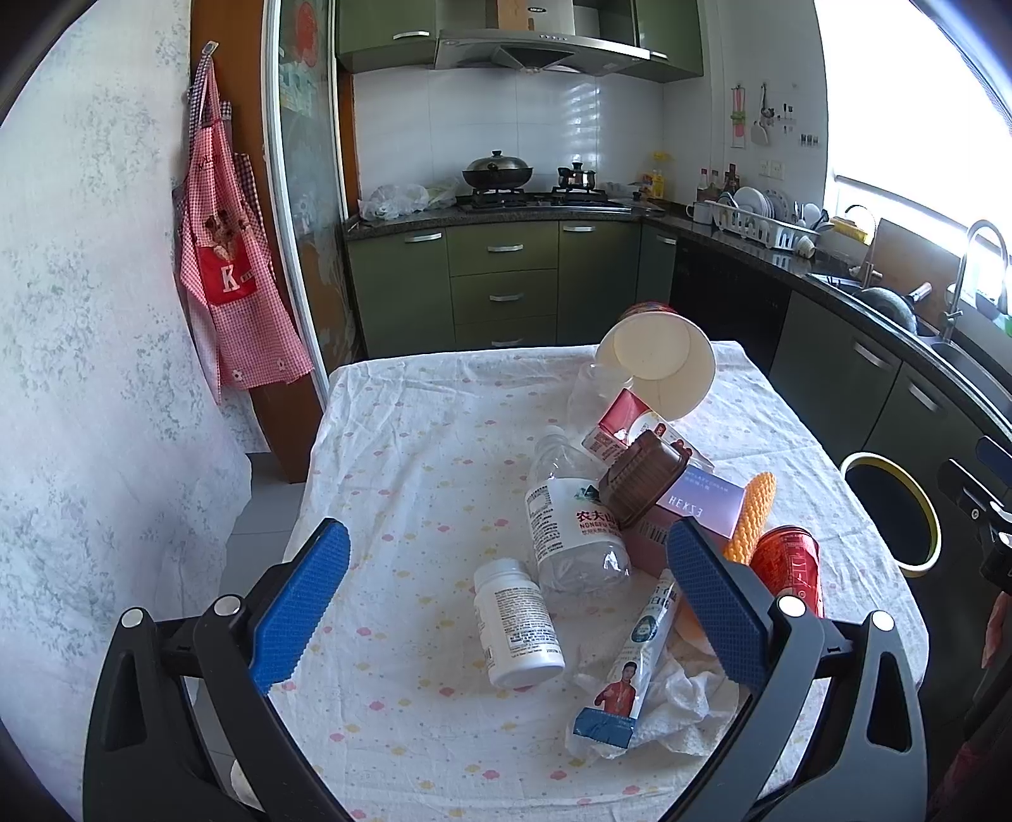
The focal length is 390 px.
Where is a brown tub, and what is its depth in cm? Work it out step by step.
Position in the image: (642, 484)
Opposite edges: (609, 511), (668, 444)
Size in pixels = sqrt((668 - 609)^2 + (511 - 444)^2) = 89 px
Actual size ≈ 5.8 cm
Depth = focal length * actual size / size in pixels = 390 * 5.8 / 89 = 25.4 cm
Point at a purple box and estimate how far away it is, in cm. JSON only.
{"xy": [693, 506], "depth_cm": 23.2}
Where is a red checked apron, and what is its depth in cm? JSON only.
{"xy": [234, 279], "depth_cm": 76.9}
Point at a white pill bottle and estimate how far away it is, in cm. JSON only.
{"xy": [516, 623], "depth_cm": 20.8}
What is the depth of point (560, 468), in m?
0.31
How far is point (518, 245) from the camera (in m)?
1.49
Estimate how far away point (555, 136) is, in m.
1.65
